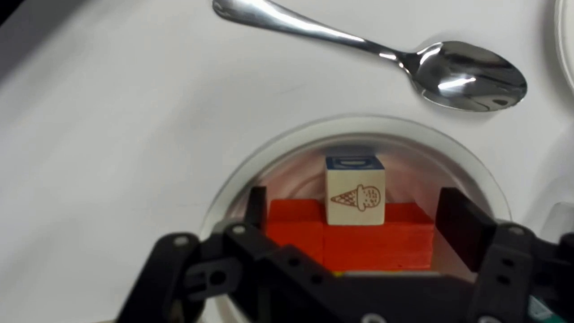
<question>So how far away from us is pixel (310, 185) in this picture in mm?</question>
<answer>~200 millimeters.</answer>
<question>In this picture, how far from the camera is pixel (521, 50) in mm?</question>
<answer>~198 millimeters.</answer>
<question>Of pixel (57, 88) and pixel (137, 284), which is a longer way from the camera?</question>
<answer>Pixel (57, 88).</answer>
<question>How far back from the lens is pixel (387, 243) in mm?</question>
<answer>~173 millimeters.</answer>
<question>How far into the scene is pixel (132, 175), counting from the camera in mm?</question>
<answer>~202 millimeters.</answer>
<question>What distance separates pixel (132, 175) from pixel (297, 230) in mm?</question>
<answer>~109 millimeters.</answer>
<question>Please tell me the depth of pixel (297, 230) as seen from the camera. (in mm)</question>
<answer>~172 millimeters.</answer>
<question>What is the Euclidean distance between pixel (521, 50) and pixel (387, 243) in mm?</question>
<answer>~143 millimeters.</answer>
